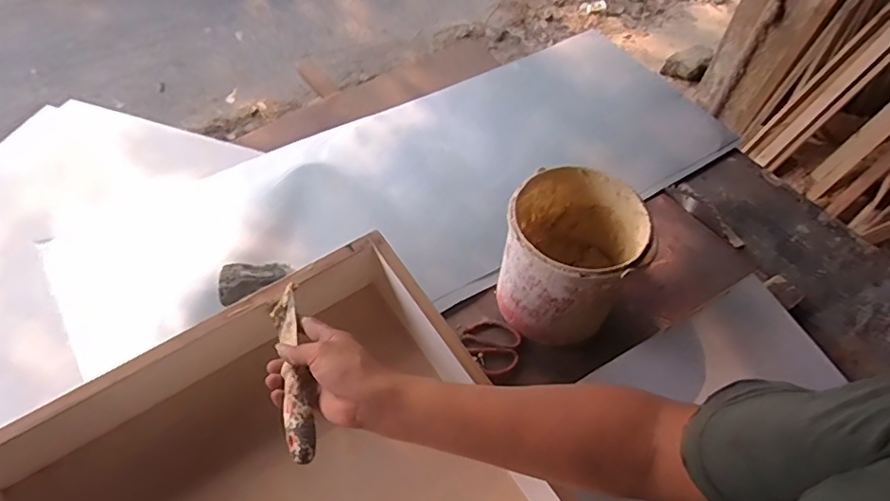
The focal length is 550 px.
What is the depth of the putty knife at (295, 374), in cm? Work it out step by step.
Edges: (286, 286), (306, 464)
Actual span across the view: about 18.4 cm
Apparent span = sqrt((306 - 286)^2 + (464 - 286)^2) = 179 px
Distance from the camera = focal length * actual span / apparent span = 550 * 18.4 / 179 = 56.5 cm
